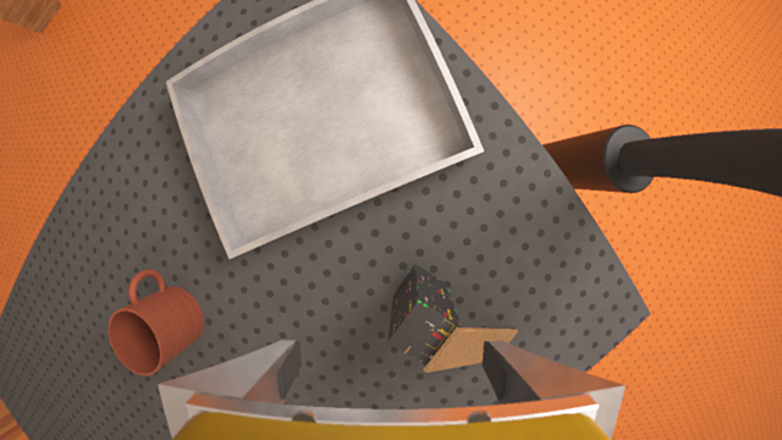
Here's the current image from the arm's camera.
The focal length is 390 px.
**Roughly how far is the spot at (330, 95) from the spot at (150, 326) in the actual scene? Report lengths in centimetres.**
35.2

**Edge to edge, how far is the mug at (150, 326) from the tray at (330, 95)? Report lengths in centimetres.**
11.2

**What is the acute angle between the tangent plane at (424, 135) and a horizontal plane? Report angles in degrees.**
0

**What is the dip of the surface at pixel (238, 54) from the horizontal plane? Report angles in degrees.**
89

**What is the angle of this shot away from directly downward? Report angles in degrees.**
6

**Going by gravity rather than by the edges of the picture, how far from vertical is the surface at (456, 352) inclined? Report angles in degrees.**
38

